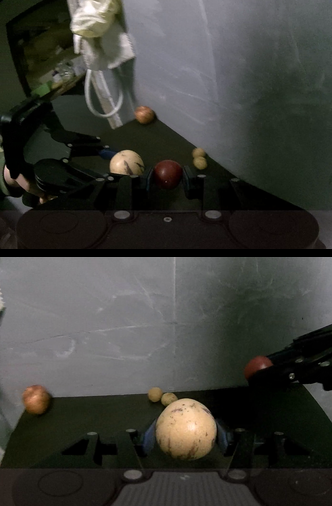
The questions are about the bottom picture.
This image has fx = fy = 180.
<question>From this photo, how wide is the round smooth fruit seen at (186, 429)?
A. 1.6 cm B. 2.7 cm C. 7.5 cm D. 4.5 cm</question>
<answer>D</answer>
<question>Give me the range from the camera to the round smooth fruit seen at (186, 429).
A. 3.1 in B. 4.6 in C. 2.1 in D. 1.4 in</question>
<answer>B</answer>
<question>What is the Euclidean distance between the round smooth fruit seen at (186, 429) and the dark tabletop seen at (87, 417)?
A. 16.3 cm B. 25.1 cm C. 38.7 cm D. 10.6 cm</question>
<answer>B</answer>
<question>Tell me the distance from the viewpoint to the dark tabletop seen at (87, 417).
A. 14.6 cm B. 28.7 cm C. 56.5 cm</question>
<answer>B</answer>
